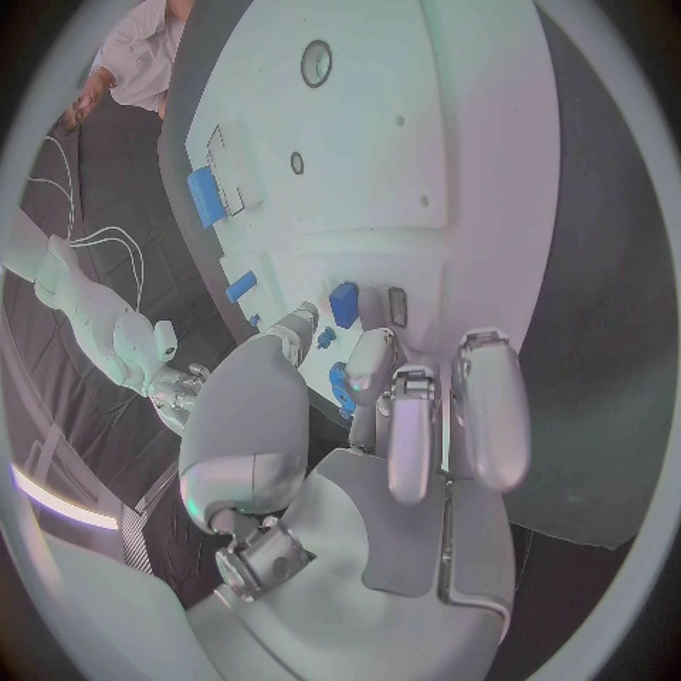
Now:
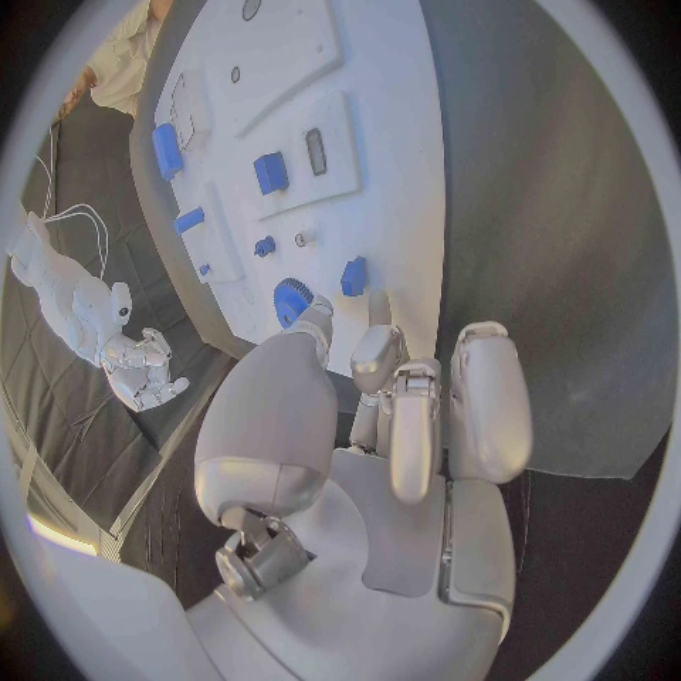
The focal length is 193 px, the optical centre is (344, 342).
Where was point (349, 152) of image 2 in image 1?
[431, 326]
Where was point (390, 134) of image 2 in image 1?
[472, 320]
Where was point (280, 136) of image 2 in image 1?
[356, 268]
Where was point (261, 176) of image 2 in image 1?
[337, 313]
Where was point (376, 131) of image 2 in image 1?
[460, 312]
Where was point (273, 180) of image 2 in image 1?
[348, 319]
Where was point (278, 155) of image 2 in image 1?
[354, 288]
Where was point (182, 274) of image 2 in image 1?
[221, 292]
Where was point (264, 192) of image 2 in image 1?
[339, 326]
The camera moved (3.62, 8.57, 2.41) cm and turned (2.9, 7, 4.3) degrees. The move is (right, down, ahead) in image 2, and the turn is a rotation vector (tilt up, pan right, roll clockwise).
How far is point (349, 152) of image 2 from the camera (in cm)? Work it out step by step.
In image 1: (431, 326)
Lens distortion: small
Corrected for the turn = (431, 326) rotated by (-2.9, -7, -4.3) degrees = (403, 331)
Shift in y = 331 - 152 = 179 px
Pixels from centre = 331 - 342 = -11 px
Depth = (focal length × move down - pixels from centre × move ahead) / shift = (193 × 8.57 - (-11) × 2.41) / 179 = (1654.01 - (-26.51)) / 179 = 1680.52 / 179 = 9.4 cm
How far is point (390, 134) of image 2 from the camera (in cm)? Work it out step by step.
In image 1: (472, 320)
Lens distortion: too large to triangulate
Depth by eye ≈ 8.5 cm
